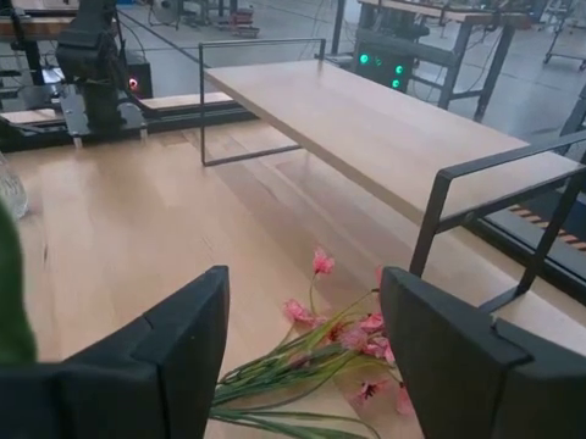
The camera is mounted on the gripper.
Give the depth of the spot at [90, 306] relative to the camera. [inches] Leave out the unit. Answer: 14.2
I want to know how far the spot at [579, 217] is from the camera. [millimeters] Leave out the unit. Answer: 2368
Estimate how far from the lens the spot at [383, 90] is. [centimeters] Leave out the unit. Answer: 51.8
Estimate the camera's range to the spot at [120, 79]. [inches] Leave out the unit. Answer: 25.0
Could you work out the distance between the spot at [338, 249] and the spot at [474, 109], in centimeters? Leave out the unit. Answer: 369.1
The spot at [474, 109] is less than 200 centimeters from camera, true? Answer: No
